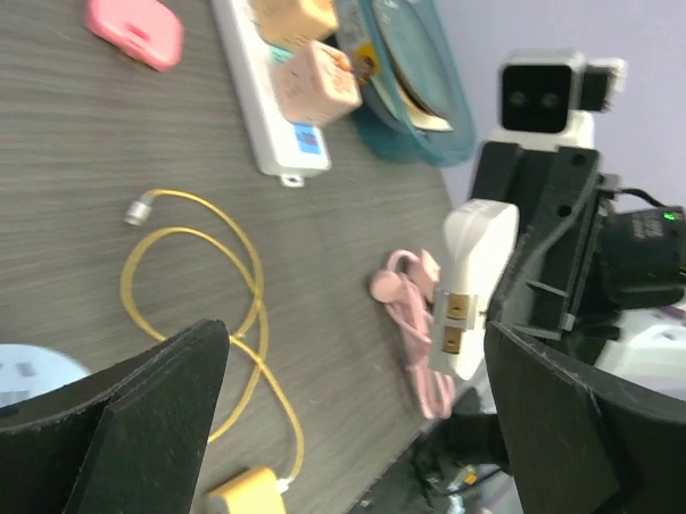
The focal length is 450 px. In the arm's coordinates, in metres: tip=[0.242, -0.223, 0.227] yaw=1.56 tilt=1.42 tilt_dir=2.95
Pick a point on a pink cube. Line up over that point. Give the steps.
Pink cube: at (316, 90)
Going straight down, the gripper lands at: (87, 404)
Error right in the image ≈ 0.091 m
Error up in the image ≈ 0.282 m
Image right, in the arm's axes = (cos(yaw), sin(yaw)) = (cos(1.56), sin(1.56)) = (0.011, 1.000)
Image up, in the arm's axes = (-sin(yaw), cos(yaw)) = (-1.000, 0.011)
Move = error right · image right + error up · image up = 0.091 · (0.011, 1.000) + 0.282 · (-1.000, 0.011) = (-0.281, 0.094) m
New position = tip + move = (0.242, -0.223) + (-0.281, 0.094) = (-0.039, -0.129) m
Length of the move = √((-0.281)² + 0.094²) = 0.296 m
Lined up before moving (within 0.02 m)? 0.296 ≥ 0.02, so no
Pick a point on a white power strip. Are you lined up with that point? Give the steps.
White power strip: at (289, 150)
Going straight down, the gripper lands at: (87, 404)
Error right in the image ≈ 0.105 m
Error up in the image ≈ 0.248 m
Image right, in the arm's axes = (cos(yaw), sin(yaw)) = (cos(1.56), sin(1.56)) = (0.011, 1.000)
Image up, in the arm's axes = (-sin(yaw), cos(yaw)) = (-1.000, 0.011)
Move = error right · image right + error up · image up = 0.105 · (0.011, 1.000) + 0.248 · (-1.000, 0.011) = (-0.247, 0.108) m
New position = tip + move = (0.242, -0.223) + (-0.247, 0.108) = (-0.005, -0.115) m
Length of the move = √((-0.247)² + 0.108²) = 0.270 m
Lined up (within 0.02 m)? 0.270 ≥ 0.02, so no
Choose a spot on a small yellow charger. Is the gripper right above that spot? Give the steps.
Small yellow charger: at (246, 508)
Going straight down, the gripper lands at: (87, 404)
Error right in the image ≈ 0.108 m
Error up in the image ≈ -0.058 m
Image right, in the arm's axes = (cos(yaw), sin(yaw)) = (cos(1.56), sin(1.56)) = (0.011, 1.000)
Image up, in the arm's axes = (-sin(yaw), cos(yaw)) = (-1.000, 0.011)
Move = error right · image right + error up · image up = 0.108 · (0.011, 1.000) + (-0.058) · (-1.000, 0.011) = (0.059, 0.107) m
New position = tip + move = (0.242, -0.223) + (0.059, 0.107) = (0.301, -0.116) m
Length of the move = √(0.059² + 0.107²) = 0.122 m
Lined up (within 0.02 m)? 0.122 ≥ 0.02, so no
